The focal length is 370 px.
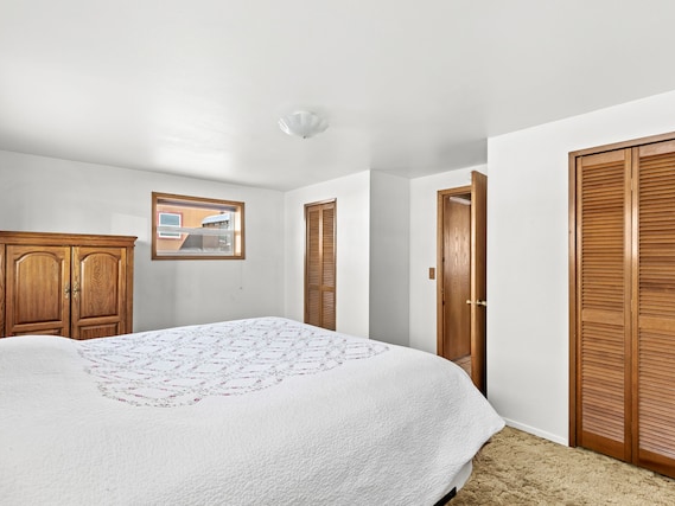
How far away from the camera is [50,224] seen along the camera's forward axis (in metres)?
3.91

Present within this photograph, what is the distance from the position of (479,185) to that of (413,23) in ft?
6.10

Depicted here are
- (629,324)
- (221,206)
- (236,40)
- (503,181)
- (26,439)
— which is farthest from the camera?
(221,206)

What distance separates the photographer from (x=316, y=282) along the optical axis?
17.1 feet

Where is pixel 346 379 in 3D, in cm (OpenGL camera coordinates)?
(5, -58, -171)

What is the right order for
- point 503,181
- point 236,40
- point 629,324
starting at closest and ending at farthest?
point 236,40 → point 629,324 → point 503,181

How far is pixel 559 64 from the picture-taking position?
1.96m

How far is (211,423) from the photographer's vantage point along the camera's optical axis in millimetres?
1266

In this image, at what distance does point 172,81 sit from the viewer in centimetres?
219

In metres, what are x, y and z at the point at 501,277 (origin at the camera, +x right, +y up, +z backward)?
(1.34, -0.20, -3.03)

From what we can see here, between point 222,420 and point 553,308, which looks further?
point 553,308

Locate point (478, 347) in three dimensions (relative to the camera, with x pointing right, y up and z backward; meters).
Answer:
(1.18, -0.79, -3.09)

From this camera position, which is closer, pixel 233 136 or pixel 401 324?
pixel 233 136

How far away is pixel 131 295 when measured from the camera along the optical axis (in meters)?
3.83

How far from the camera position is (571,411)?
2612 millimetres

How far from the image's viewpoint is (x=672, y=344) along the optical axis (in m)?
2.22

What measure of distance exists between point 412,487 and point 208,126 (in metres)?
2.74

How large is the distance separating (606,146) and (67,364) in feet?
11.2

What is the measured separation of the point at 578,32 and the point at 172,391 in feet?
7.82

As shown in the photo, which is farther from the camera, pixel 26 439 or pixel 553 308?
pixel 553 308

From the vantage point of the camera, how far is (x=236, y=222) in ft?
17.6

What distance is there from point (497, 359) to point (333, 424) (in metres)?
2.11

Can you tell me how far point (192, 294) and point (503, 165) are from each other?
3.90 m
